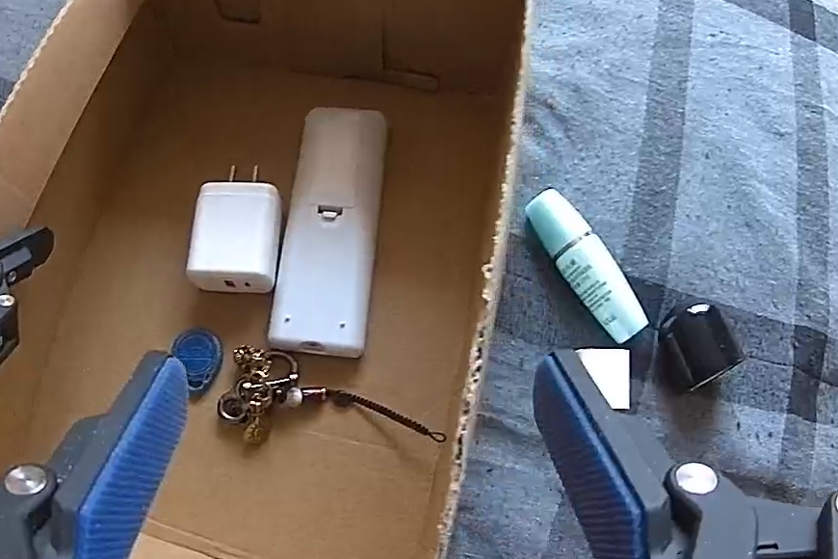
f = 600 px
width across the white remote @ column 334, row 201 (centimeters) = 4.4
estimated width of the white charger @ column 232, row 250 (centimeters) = 4.5
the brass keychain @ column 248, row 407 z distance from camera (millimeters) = 263
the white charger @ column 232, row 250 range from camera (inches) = 11.1
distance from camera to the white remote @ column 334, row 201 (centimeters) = 29.7
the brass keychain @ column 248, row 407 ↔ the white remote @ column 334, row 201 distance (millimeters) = 109
